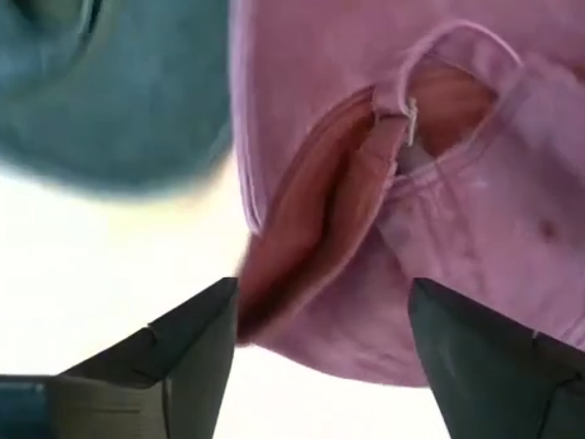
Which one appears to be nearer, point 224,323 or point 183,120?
point 224,323

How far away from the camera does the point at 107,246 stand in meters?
0.23

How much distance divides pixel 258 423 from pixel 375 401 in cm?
6.5

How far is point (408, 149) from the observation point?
17.5 centimetres

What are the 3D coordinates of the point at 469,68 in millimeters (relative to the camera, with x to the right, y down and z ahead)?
(73, -63, 174)

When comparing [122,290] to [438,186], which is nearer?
[438,186]

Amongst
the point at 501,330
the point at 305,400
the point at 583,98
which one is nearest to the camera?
the point at 501,330

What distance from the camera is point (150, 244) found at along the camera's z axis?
0.22 metres

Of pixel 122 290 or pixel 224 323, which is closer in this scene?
pixel 224 323

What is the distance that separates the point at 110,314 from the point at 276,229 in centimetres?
13.4

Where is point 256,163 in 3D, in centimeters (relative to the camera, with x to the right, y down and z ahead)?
(-1.3, -2.0, 14.8)

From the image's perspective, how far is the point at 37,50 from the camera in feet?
0.63

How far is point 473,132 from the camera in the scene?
0.580 ft

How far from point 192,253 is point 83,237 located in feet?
0.22

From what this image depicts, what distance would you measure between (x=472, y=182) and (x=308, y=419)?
0.478 feet

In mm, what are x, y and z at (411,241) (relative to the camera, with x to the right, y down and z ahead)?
(51, 9, 180)

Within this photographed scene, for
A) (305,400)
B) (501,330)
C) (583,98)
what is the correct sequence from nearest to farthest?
1. (501,330)
2. (583,98)
3. (305,400)

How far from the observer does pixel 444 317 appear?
0.267 feet

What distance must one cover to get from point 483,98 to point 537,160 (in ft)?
0.11

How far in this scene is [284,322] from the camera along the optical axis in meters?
0.17

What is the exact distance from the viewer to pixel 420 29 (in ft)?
0.56

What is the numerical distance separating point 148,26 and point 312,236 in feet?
0.40

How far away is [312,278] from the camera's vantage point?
0.17 m
